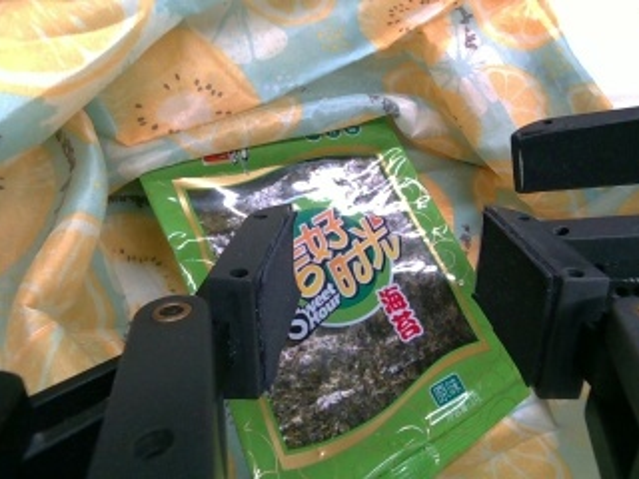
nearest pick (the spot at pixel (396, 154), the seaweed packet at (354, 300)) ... The seaweed packet at (354, 300).
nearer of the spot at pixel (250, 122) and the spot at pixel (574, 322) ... The spot at pixel (574, 322).
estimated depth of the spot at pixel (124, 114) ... 13.1cm.
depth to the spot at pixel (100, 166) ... 12.1cm.
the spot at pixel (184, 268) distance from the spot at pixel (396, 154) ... 10.1cm.
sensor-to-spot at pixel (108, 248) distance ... 13.7cm.
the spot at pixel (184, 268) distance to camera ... 13.2cm.
